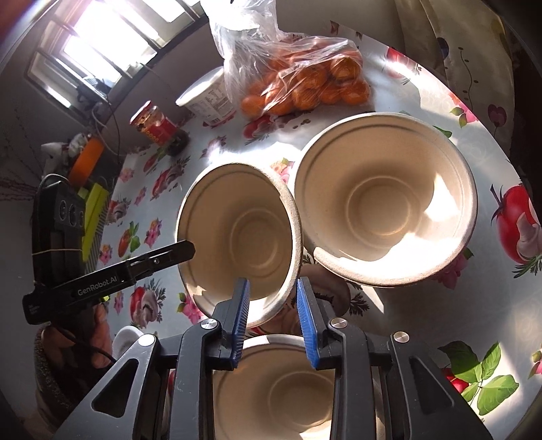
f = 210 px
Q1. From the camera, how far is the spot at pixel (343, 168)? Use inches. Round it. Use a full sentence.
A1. Measured from the camera, the spot at pixel (343, 168) is 6 in away.

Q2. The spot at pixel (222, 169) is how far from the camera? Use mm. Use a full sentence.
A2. The spot at pixel (222, 169) appears at a camera distance of 168 mm.

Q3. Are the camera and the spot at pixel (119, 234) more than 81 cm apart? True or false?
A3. False

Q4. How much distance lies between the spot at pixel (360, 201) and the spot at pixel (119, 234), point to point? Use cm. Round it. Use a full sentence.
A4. The segment joining the spot at pixel (360, 201) and the spot at pixel (119, 234) has a length of 53 cm.

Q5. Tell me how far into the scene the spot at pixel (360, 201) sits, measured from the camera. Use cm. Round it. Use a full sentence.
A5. From where the picture was taken, the spot at pixel (360, 201) is about 16 cm away.

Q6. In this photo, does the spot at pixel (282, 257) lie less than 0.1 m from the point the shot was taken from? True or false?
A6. False

